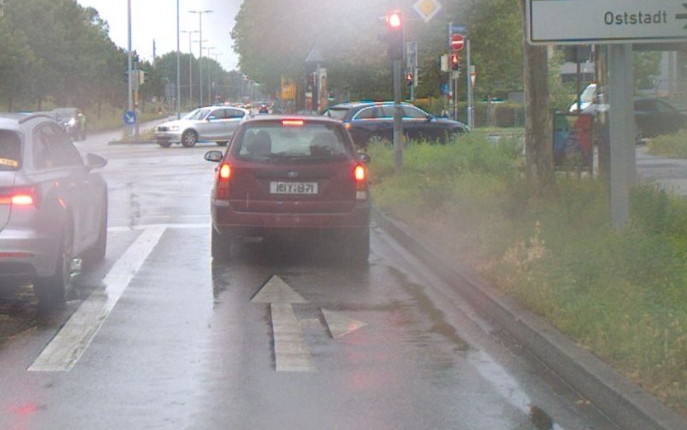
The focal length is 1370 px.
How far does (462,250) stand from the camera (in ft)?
46.9

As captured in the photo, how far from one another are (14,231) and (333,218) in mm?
4271

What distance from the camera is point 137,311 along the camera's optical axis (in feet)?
34.4

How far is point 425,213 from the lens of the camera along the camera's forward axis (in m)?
17.8

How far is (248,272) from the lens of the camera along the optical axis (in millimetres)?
13057

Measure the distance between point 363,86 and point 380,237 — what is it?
2952 millimetres

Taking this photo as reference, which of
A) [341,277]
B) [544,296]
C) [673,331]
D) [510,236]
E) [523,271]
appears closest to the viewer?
[673,331]

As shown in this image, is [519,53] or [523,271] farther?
[519,53]

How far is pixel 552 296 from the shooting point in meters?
10.1

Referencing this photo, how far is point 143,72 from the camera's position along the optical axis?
60.8m

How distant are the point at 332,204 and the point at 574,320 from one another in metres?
5.02

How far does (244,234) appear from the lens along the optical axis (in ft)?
45.7

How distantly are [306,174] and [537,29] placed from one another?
2.91 m

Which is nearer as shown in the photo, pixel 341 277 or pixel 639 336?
pixel 639 336

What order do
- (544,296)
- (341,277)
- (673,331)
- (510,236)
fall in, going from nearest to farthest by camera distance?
(673,331), (544,296), (341,277), (510,236)

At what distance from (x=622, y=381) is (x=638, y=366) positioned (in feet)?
0.98

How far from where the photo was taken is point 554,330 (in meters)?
9.02

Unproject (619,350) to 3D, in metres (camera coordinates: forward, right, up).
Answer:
(8.04, 1.59, -0.74)

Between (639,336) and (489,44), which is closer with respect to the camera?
(639,336)

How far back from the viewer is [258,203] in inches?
542

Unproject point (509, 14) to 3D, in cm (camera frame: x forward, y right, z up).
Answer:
(1461, 177, 204)

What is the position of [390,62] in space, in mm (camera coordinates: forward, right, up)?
(14721, 501, 1565)

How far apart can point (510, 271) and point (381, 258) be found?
3.21m
